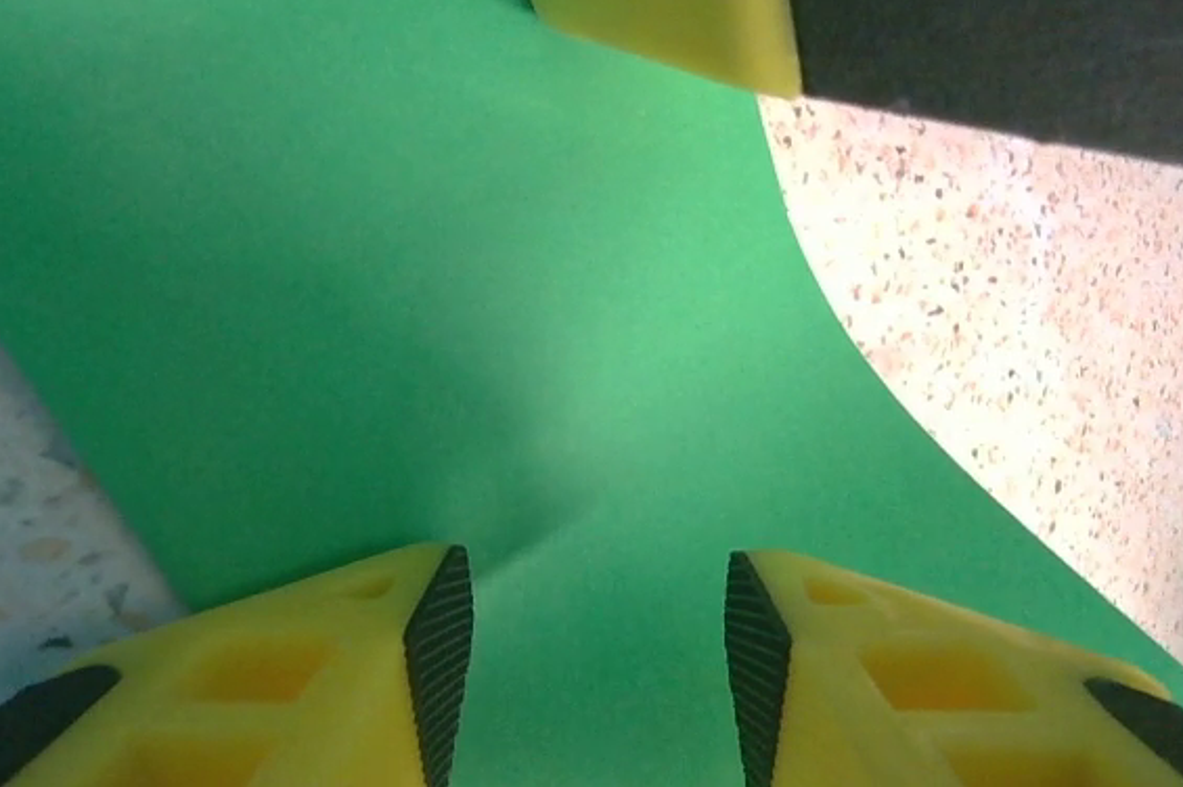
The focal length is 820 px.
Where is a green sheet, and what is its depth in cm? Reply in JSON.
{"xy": [361, 262], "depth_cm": 8.2}
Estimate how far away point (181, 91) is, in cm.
7.1
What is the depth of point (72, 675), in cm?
6.2
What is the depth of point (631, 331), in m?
0.103
